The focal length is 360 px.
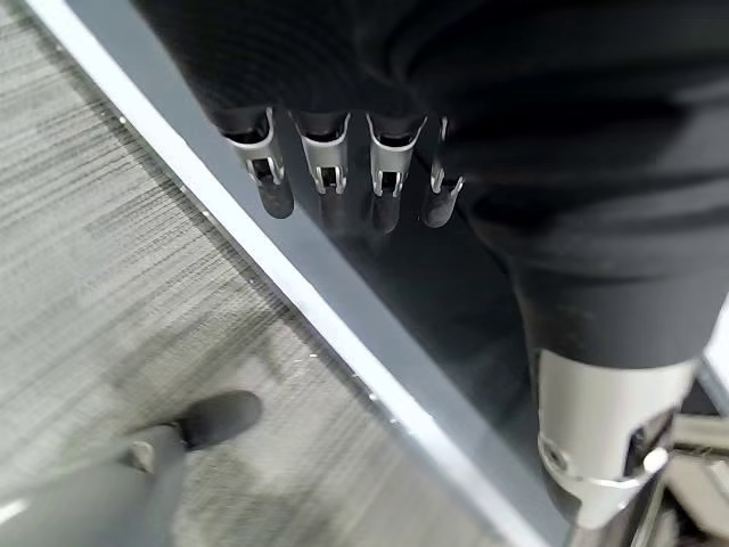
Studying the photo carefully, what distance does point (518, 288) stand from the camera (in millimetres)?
71

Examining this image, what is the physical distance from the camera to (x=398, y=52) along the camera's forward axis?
57 mm

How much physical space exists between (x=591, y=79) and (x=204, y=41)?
0.212ft

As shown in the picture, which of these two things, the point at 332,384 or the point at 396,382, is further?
the point at 332,384

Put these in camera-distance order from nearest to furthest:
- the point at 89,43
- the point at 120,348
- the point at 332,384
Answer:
the point at 89,43
the point at 120,348
the point at 332,384

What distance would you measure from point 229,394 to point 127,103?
0.368 meters

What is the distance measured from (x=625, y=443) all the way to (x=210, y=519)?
21.19 inches

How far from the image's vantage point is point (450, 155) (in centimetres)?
6.4

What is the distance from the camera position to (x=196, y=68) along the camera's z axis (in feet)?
0.236

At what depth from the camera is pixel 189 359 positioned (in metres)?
0.486

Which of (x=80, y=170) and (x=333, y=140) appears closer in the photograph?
(x=333, y=140)

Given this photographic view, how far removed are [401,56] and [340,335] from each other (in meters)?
0.381

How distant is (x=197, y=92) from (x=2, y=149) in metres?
0.582

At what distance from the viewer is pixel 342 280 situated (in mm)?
437

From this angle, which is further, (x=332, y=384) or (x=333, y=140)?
(x=332, y=384)

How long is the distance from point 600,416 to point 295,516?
539 millimetres

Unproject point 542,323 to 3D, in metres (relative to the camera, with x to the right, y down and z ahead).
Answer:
(0.033, 0.006, 0.069)

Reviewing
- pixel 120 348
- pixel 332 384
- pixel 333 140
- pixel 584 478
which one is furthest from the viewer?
pixel 332 384

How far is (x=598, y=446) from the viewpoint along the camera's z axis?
7.4 cm

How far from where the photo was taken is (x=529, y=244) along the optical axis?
0.061 m

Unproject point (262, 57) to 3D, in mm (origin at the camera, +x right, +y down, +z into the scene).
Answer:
(-20, -44, 67)

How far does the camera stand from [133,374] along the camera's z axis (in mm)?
460

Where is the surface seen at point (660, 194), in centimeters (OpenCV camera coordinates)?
(3.9, -1.3, 4.8)
